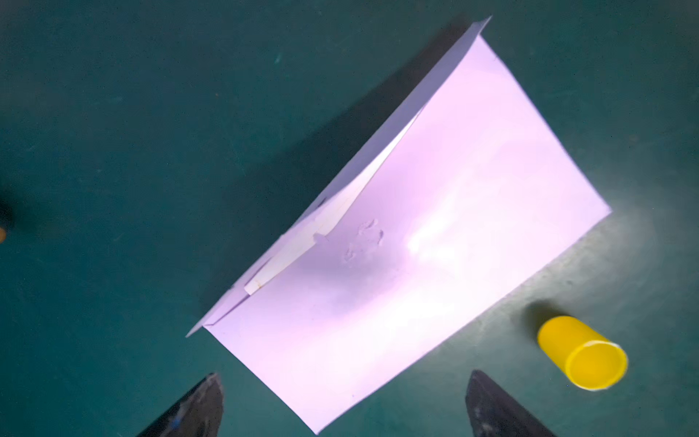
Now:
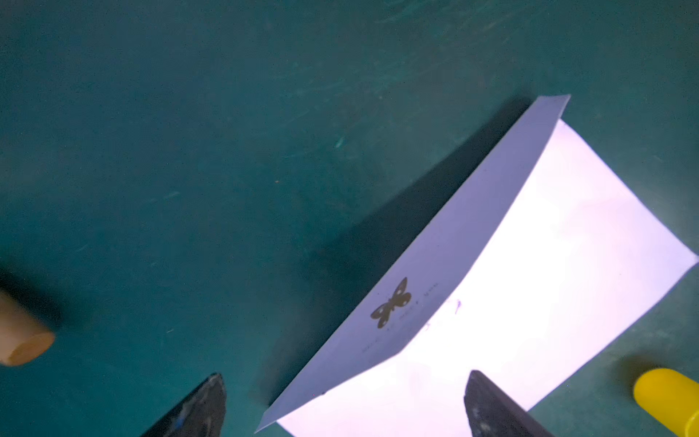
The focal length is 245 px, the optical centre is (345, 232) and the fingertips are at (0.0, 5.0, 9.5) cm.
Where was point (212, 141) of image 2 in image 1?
[153, 44]
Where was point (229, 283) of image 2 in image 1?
[171, 195]
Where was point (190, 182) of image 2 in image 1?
[132, 87]
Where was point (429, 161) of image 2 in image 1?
[364, 86]
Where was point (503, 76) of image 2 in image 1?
[441, 2]
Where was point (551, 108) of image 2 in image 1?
[477, 32]
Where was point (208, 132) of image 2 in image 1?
[149, 34]
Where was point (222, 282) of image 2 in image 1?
[164, 193]
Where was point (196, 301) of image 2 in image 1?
[140, 211]
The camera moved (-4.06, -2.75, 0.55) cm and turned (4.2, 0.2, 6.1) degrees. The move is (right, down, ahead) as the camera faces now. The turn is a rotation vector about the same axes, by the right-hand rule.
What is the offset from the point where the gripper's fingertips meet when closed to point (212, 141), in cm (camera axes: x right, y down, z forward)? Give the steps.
In image 1: (153, 44)
Lens distortion: small
With the camera's turn undone = (153, 44) rotated by (-4.2, -0.2, -6.1) degrees = (144, 91)
Shift in x = 144 - 212 = -68 px
Pixels from centre = 144 - 345 = -201 px
Depth = (focal length * move right - pixels from centre * move ahead) / shift = (245 * (-4.06) - (-201) * 0.55) / (-68) = (-994.7 - (-110.55)) / (-68) = -884.15 / (-68) = 13.0 cm
Right of the camera ≈ -7.1 cm
Down from the camera ≈ -4.6 cm
Offset = (right, down, depth) - fingertips = (-7.1, -4.6, 13.0) - (0.0, 5.0, 9.5) = (-7.1, -9.6, 3.5) cm
Between the fingers? no
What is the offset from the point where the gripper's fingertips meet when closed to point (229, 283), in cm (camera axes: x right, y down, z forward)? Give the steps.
In image 1: (171, 195)
Lens distortion: small
With the camera's turn undone = (171, 195) rotated by (-4.2, -0.2, -6.1) degrees = (169, 232)
Shift in x = 169 - 229 = -60 px
Pixels from centre = 169 - 345 = -176 px
Depth = (focal length * move right - pixels from centre * move ahead) / shift = (245 * (-4.06) - (-176) * 0.55) / (-60) = (-994.7 - (-96.8)) / (-60) = -897.9 / (-60) = 15.0 cm
Right of the camera ≈ -7.1 cm
Down from the camera ≈ 2.9 cm
Offset = (right, down, depth) - fingertips = (-7.1, 2.9, 15.0) - (0.0, 5.0, 9.5) = (-7.1, -2.1, 5.5) cm
Between the fingers? no
